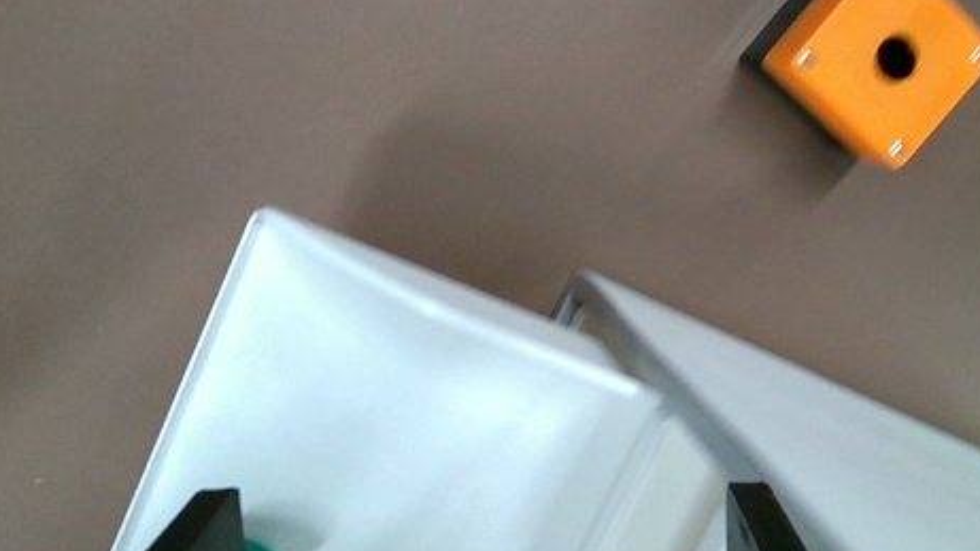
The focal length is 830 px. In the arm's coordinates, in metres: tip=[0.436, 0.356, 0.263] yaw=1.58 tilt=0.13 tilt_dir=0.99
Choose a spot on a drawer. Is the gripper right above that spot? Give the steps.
Drawer: at (417, 401)
Going straight down, the gripper lands at: (457, 222)
Offset right in the image ~ -0.021 m
Offset up in the image ~ -0.060 m
Image right, in the arm's axes = (cos(yaw), sin(yaw)) = (cos(1.58), sin(1.58)) = (-0.009, 1.000)
Image up, in the arm's axes = (-sin(yaw), cos(yaw)) = (-1.000, -0.009)
Move = offset right * image right + offset up * image up = -0.021 * (-0.009, 1.000) + (-0.060) * (-1.000, -0.009) = (0.060, -0.020) m
Target = tip + move = (0.436, 0.356) + (0.060, -0.020) = (0.496, 0.336) m
Length of the move = sqrt(0.060**2 + (-0.020)**2) = 0.063 m
Lined up (within 0.02 m)? 0.063 >= 0.02, so no
